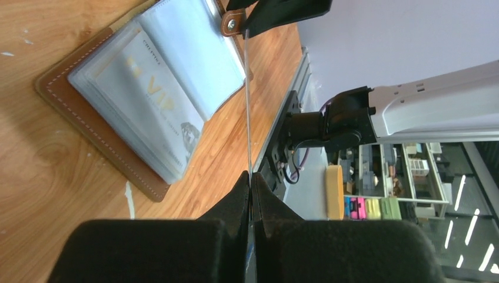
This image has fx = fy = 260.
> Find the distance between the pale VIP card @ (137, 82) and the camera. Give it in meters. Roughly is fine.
Approx. 0.15 m
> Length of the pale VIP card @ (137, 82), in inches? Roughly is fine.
Approx. 3 in
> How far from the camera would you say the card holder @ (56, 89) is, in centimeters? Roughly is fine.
Approx. 12 cm
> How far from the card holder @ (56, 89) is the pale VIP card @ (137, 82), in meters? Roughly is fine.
Approx. 0.04 m
